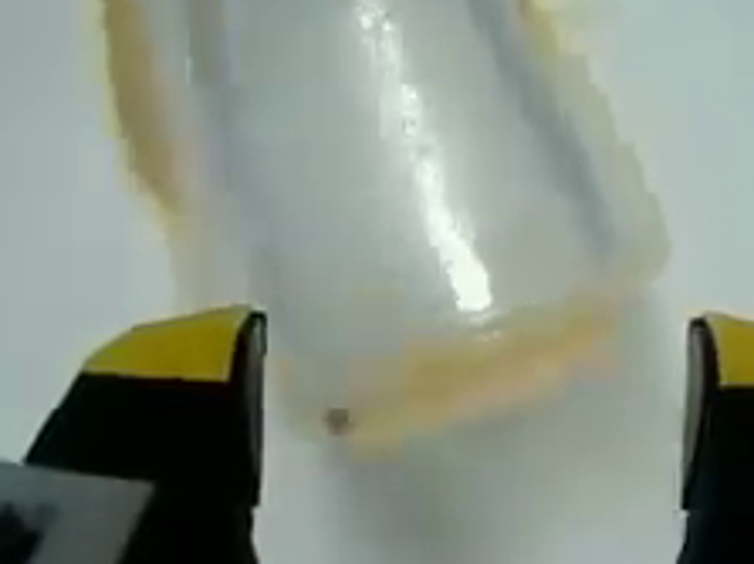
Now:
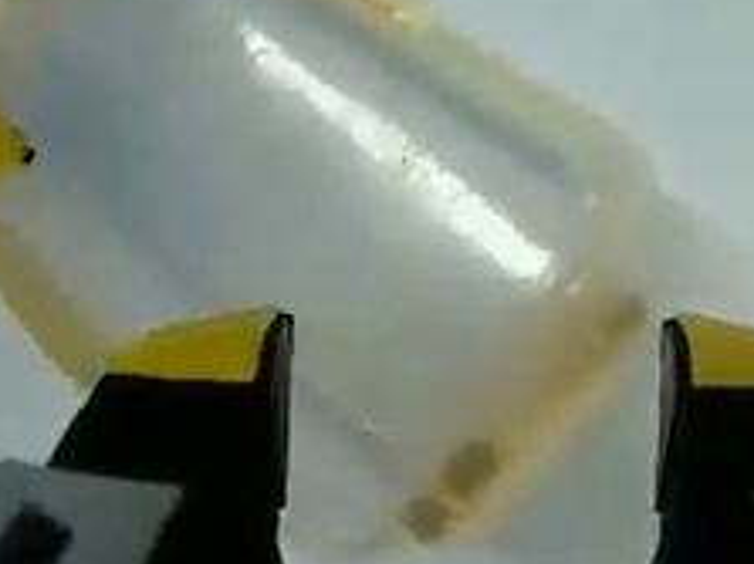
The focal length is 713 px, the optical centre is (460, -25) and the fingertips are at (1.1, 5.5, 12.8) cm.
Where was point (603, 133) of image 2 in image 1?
[652, 213]
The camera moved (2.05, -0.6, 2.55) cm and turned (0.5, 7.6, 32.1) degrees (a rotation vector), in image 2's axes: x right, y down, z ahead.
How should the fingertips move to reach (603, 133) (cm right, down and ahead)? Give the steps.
In image 1: (652, 213)
Lens distortion: significant, but it mostly cancels in the depth
Without the rotation = (652, 213) rotated by (-0.5, -7.6, -32.1) degrees = (653, 102)
Parallax in x = 653 - 603 = 50 px
Pixels from centre = 653 - 460 = 193 px
Depth = (focal length · move right - pixels from centre · move ahead) / parallax = (713 · 2.05 - 193 · 2.55) / 50 = (1461.65 - 492.15) / 50 = 969.5 / 50 = 19.4 cm
Right of the camera = (x - centre x) · depth / focal length = (603 - 460) · 19.4 / 713 = 3.9 cm
Down from the camera = (y - centre y) · depth / focal length = (133 - (-25)) · 19.4 / 713 = 4.3 cm
From the fingertips = (right, down, depth) - fingertips = (3.9, 4.3, 19.4) - (1.1, 5.5, 12.8) = (2.8, -1.2, 6.6) cm
Between the fingers? no
